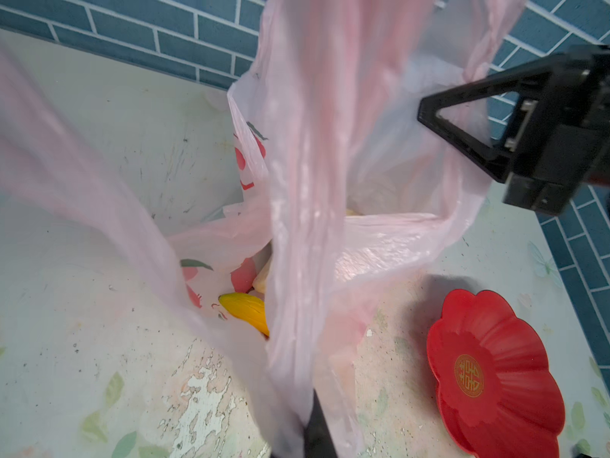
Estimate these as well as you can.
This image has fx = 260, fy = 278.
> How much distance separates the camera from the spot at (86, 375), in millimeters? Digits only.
261
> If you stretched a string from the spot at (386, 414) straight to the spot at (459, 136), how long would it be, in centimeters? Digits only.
34.3
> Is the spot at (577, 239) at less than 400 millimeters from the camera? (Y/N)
N.
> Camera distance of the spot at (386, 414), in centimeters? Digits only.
34.7
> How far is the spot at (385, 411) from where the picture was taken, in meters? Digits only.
0.348
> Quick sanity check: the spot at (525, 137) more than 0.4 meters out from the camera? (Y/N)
N.
